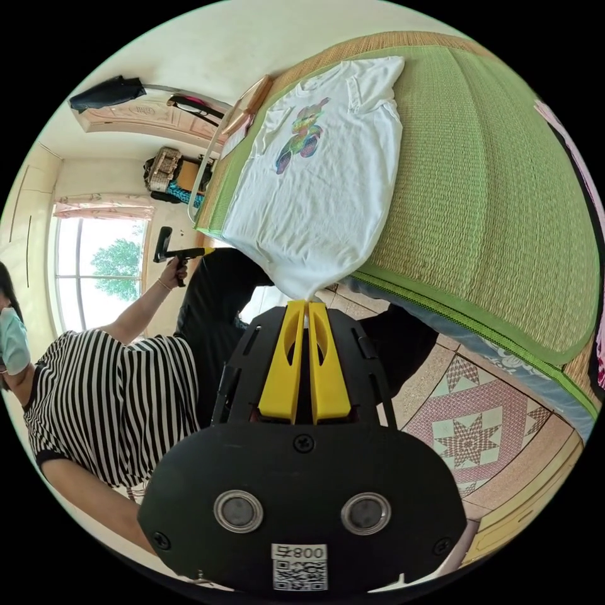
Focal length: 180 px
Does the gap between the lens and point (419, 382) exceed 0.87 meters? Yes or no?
no
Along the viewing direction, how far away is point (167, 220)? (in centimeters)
Depth: 198.5 centimeters.
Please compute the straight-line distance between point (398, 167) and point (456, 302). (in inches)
About 7.7 inches, straight-line.
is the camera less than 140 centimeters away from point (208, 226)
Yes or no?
yes
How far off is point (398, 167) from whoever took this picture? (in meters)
Around 0.178 meters.
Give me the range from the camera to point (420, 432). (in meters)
Roughly 0.564 meters.
